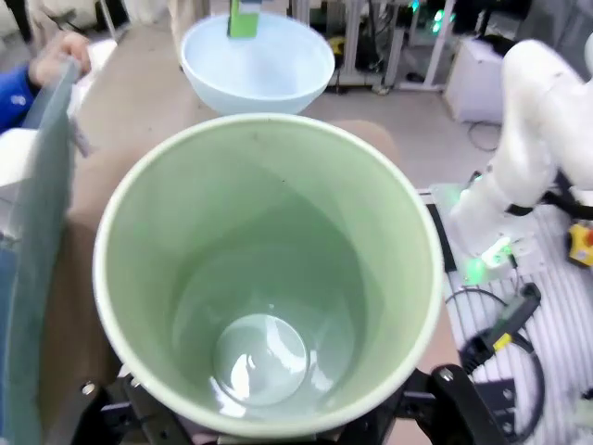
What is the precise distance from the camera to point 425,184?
1.66 meters

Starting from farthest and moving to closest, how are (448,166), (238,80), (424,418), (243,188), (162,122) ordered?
(162,122) → (448,166) → (238,80) → (243,188) → (424,418)

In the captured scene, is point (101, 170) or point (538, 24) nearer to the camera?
point (101, 170)

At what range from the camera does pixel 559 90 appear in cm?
30.8

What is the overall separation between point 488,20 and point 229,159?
9.744 ft

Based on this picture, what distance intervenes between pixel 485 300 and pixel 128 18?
393.7 centimetres

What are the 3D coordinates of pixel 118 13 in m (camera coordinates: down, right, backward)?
(-2.285, -1.812, -2.705)

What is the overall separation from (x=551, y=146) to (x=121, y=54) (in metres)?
3.21

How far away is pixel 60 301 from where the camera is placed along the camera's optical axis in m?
0.42

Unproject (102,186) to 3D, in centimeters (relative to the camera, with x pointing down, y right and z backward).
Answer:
(-7.7, -33.5, -53.5)

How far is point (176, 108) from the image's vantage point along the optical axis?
6.599 ft

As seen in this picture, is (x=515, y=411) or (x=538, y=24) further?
(x=538, y=24)

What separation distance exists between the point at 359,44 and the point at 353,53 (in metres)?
0.12

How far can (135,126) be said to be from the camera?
6.382 feet

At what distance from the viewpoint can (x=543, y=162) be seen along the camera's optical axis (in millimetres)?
399

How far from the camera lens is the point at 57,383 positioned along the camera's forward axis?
36.1 centimetres

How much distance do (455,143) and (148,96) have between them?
6.731 ft

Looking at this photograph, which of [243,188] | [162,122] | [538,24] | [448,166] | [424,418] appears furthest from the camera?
[538,24]

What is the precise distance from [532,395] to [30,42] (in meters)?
4.22

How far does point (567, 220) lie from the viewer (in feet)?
2.11

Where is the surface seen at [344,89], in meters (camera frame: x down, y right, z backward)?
(-0.915, 0.356, -2.048)

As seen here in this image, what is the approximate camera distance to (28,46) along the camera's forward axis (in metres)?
2.30
